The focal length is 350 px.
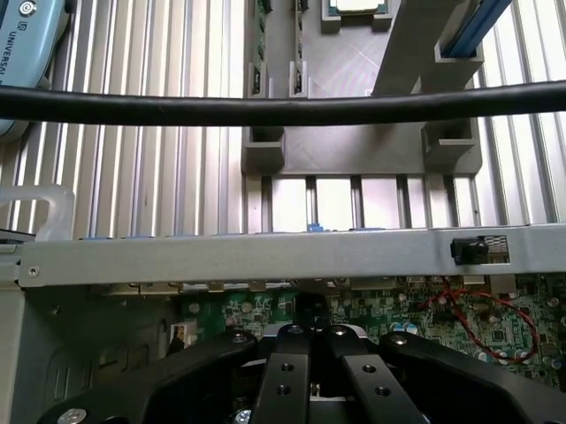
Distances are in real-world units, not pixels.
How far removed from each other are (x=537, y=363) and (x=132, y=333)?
0.919 ft

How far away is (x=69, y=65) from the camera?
34.4cm

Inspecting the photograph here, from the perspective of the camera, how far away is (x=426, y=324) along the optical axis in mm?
259

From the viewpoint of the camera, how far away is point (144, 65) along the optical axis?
1.111 ft

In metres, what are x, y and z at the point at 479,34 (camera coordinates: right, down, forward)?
(0.145, -0.134, 0.253)

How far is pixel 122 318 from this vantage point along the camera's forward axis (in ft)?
0.67

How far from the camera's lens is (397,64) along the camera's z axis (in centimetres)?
25.1

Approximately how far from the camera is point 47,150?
0.33 m

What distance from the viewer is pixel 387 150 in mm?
305

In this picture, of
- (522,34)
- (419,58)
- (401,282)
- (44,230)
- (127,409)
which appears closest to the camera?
(127,409)

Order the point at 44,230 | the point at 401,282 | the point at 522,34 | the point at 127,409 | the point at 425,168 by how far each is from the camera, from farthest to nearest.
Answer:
1. the point at 522,34
2. the point at 425,168
3. the point at 401,282
4. the point at 44,230
5. the point at 127,409

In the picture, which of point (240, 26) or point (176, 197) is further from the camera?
point (240, 26)

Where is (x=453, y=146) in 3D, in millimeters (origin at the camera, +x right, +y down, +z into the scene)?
(131, -54, 266)

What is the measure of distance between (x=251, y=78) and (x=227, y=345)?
252 millimetres

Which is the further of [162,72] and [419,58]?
[162,72]

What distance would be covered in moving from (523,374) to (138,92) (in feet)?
1.31

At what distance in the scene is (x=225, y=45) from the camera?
1.112ft

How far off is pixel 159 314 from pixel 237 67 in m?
0.23

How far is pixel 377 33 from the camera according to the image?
1.064 feet

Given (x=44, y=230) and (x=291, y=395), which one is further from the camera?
(x=44, y=230)

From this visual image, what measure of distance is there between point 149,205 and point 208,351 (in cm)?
23.6

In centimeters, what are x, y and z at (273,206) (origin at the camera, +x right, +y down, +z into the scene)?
(-0.8, -0.9, 30.5)

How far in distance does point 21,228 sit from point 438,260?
351mm
